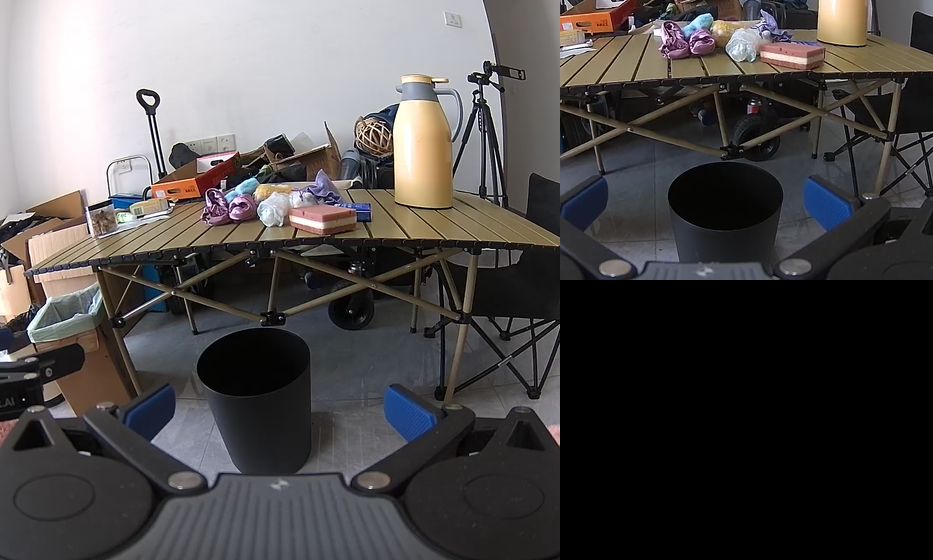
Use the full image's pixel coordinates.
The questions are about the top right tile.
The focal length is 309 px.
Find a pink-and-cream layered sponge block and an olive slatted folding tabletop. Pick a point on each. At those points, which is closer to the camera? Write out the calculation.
Pink-and-cream layered sponge block: at (792, 56), depth ~ 51.7 cm
Olive slatted folding tabletop: at (634, 62), depth ~ 61.4 cm
Comparison: 51.7 < 61.4
Closer: pink-and-cream layered sponge block
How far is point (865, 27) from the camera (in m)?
0.735
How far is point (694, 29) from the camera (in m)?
0.622
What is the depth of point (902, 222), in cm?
7.9
